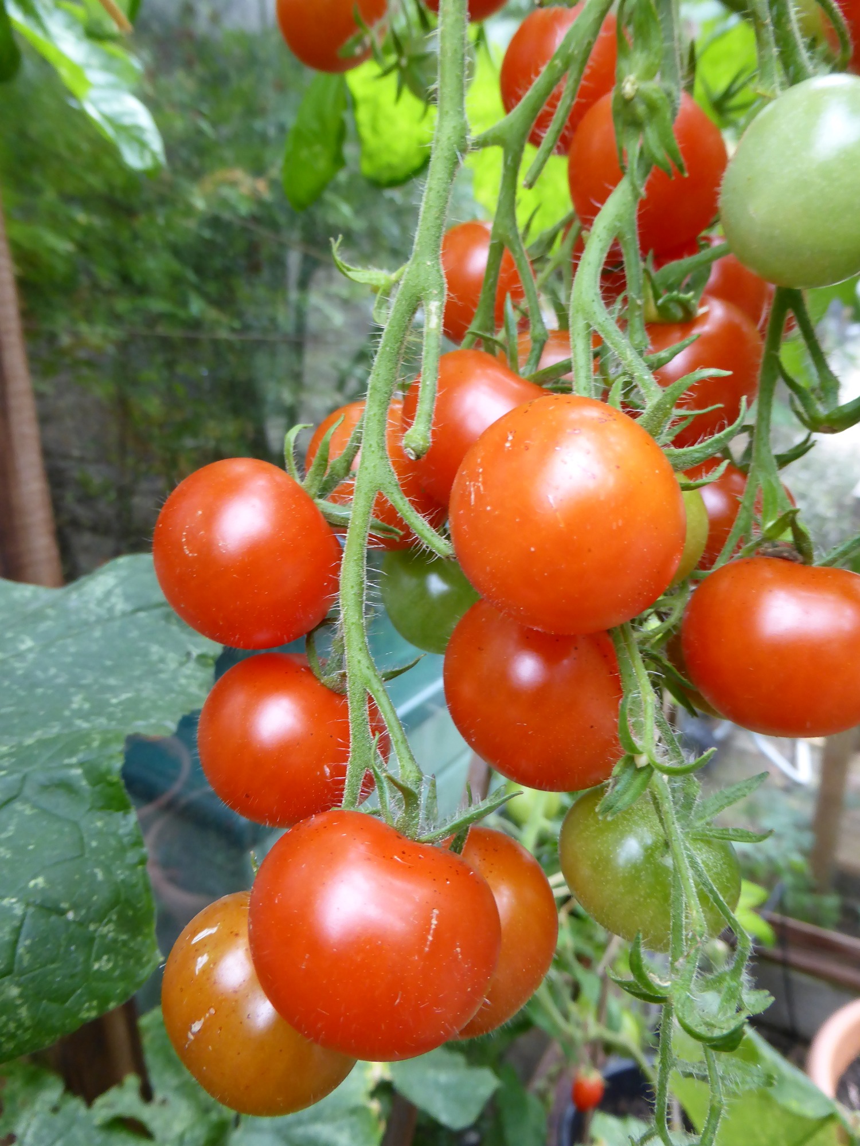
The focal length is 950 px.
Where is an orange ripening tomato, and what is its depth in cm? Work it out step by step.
Location: (371, 936)
Opposite edges: (266, 856), (472, 1014)
Apparent size = √((472 - 266)² + (1014 - 856)²) = 260 px
Physical size ≈ 3.0 cm
Distance = focal length × physical size / apparent size = 950 × 3.0 / 260 = 11.0 cm
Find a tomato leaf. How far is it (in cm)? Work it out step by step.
Location: (315, 141)
Opposite edges: (298, 210), (331, 75)
Apparent size = √((331 - 298)² + (210 - 75)²) = 139 px
Physical size ≈ 3.9 cm
Distance = focal length × physical size / apparent size = 950 × 3.9 / 139 = 26.7 cm
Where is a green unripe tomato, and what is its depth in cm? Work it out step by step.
Location: (636, 870)
Opposite edges: (558, 838), (733, 909)
Apparent size = √((733 - 558)² + (909 - 838)²) = 189 px
Physical size ≈ 2.7 cm
Distance = focal length × physical size / apparent size = 950 × 2.7 / 189 = 13.6 cm
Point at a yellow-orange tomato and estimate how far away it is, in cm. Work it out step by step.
Location: (237, 1022)
Opposite edges: (184, 928), (292, 1111)
Apparent size = √((292 - 184)² + (1111 - 928)²) = 212 px
Physical size ≈ 2.9 cm
Distance = focal length × physical size / apparent size = 950 × 2.9 / 212 = 13.0 cm
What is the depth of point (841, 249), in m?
0.128
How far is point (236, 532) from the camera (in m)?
0.129
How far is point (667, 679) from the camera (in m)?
0.150
